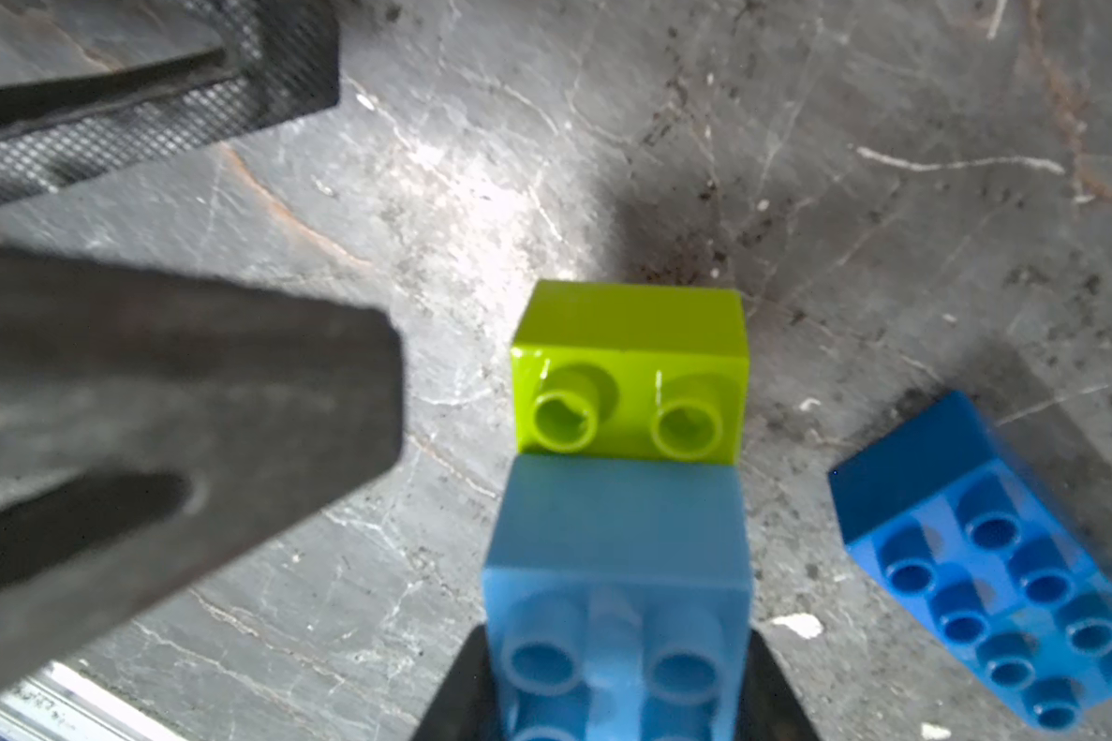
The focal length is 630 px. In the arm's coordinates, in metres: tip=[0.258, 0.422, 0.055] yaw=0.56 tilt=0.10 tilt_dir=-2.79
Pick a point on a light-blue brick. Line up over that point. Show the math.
Light-blue brick: at (614, 540)
Spot straight below the gripper: (632, 656)
Offset right in the picture ≈ -0.002 m
Offset up in the picture ≈ 0.027 m
Picture right, in the arm's axes = (cos(yaw), sin(yaw)) = (cos(0.56), sin(0.56)) = (0.847, 0.531)
Picture up, in the arm's axes = (-sin(yaw), cos(yaw)) = (-0.531, 0.847)
Move = offset right × picture right + offset up × picture up = -0.002 × (0.847, 0.531) + 0.027 × (-0.531, 0.847) = (-0.016, 0.022) m
Target = tip + move = (0.258, 0.422) + (-0.016, 0.022) = (0.242, 0.444) m
Distance to move = √((-0.016)² + 0.022²) = 0.027 m
Already lined up (within 0.02 m)? 0.027 ≥ 0.02, so no
